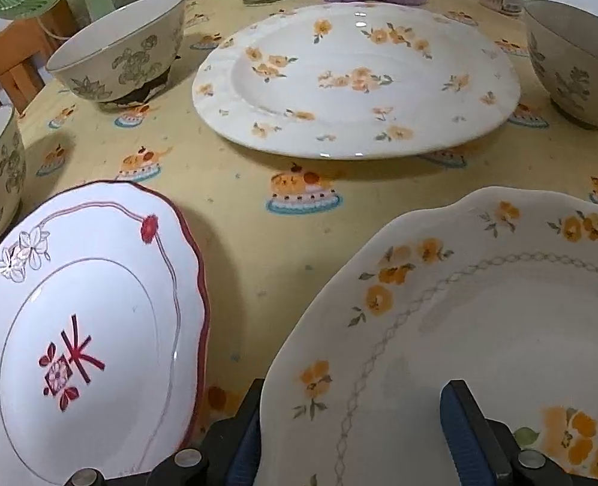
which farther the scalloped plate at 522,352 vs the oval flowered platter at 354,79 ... The oval flowered platter.
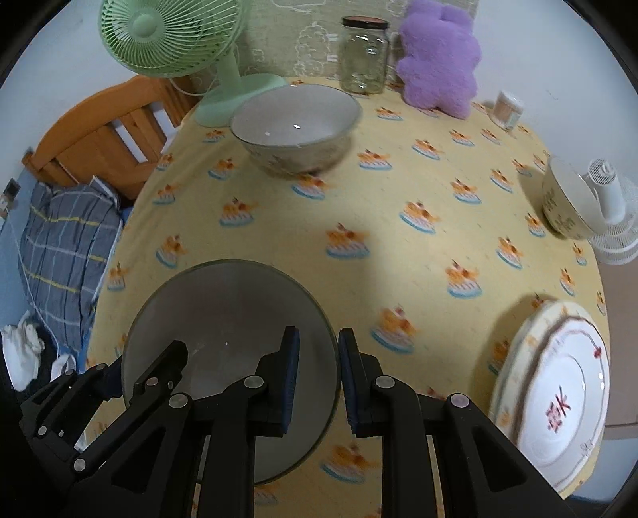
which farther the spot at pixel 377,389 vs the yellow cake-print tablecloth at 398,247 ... The yellow cake-print tablecloth at 398,247.
